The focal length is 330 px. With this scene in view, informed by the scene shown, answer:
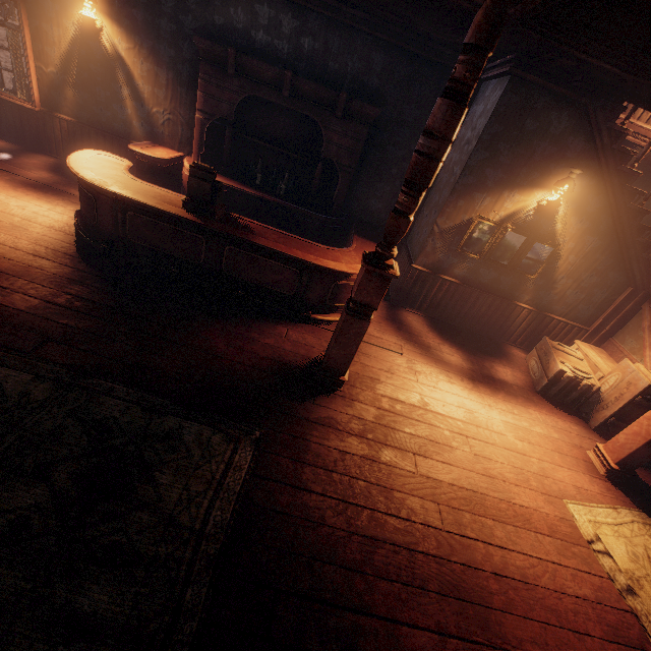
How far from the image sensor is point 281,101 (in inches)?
219

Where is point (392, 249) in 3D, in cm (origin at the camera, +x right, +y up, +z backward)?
(63, 72, -307)

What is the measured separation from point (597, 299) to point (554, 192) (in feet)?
7.42

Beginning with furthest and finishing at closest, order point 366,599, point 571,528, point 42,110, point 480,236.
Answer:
point 42,110 > point 480,236 > point 571,528 > point 366,599

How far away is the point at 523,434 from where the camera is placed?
4434 millimetres

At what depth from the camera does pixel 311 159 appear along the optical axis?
6.09 meters

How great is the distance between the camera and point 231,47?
16.8ft

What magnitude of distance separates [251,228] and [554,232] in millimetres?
4886

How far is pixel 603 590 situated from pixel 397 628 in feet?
7.26

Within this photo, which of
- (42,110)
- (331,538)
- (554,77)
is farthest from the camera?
(42,110)

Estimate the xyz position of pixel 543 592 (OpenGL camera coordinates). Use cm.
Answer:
(189, -231, -281)

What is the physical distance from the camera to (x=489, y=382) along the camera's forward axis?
17.1ft

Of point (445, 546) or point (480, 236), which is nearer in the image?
point (445, 546)

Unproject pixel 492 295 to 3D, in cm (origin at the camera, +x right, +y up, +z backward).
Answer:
(310, 56, -604)

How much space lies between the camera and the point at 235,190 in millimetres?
6051

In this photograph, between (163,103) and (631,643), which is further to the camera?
(163,103)

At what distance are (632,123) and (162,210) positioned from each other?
7.57 m

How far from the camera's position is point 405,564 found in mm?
2645

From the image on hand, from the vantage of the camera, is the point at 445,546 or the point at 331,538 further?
the point at 445,546

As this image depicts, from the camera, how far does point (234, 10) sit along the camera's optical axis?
5.30 m

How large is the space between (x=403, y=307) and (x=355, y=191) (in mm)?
2536

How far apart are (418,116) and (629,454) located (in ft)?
19.7

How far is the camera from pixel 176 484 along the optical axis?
2541 millimetres
